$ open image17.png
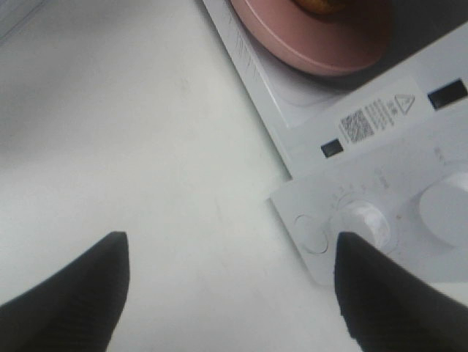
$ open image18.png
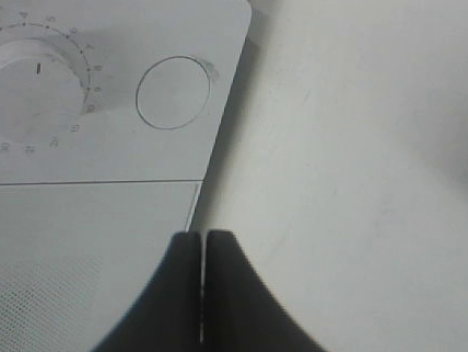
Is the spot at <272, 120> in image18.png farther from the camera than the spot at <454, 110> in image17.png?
yep

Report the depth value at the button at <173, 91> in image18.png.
238mm

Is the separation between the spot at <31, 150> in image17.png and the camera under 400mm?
yep

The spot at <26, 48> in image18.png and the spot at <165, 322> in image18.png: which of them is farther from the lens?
the spot at <26, 48> in image18.png

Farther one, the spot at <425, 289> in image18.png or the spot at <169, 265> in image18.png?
the spot at <425, 289> in image18.png

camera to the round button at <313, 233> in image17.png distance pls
305mm

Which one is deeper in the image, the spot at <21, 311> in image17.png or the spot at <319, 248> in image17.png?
the spot at <319, 248> in image17.png

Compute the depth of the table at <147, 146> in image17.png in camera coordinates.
317mm

